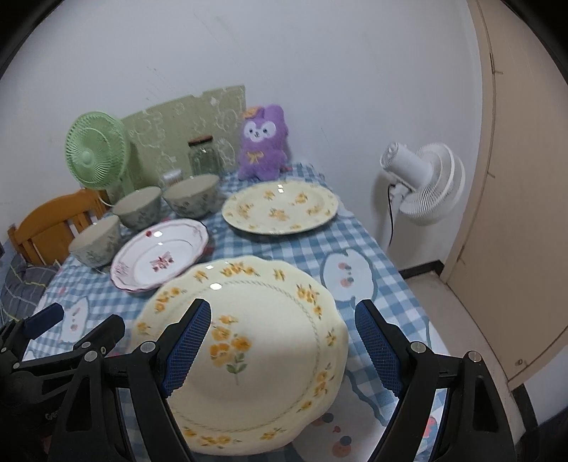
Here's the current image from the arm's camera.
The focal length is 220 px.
How much distance separates the camera from the surface at 309,208? -> 40.3 cm
How much distance separates the camera from the surface at 454,169? -> 44.3 cm
How much distance separates the camera from the surface at 268,390? -> 15.6 cm
How much distance separates the camera from the surface at 299,87? -> 53.1 cm
How much distance separates the camera from the surface at 109,251? -> 29.7 cm
How much distance separates the camera from the surface at 296,98? -> 55.2 cm
How far is the surface at 286,132 from where the picture was taken? -> 53.8 cm
Kindly provide the distance between the surface at 286,132 and the surface at 309,208. -> 27.4 cm
